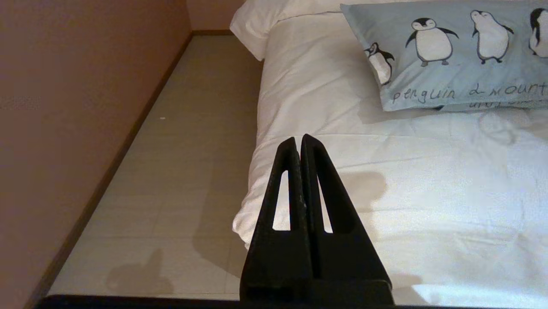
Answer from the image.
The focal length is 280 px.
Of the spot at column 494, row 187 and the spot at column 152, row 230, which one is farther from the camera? spot at column 152, row 230
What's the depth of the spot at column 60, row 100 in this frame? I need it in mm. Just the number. 933
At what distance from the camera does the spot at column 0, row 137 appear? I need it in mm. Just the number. 736
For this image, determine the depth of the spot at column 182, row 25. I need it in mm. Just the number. 2062
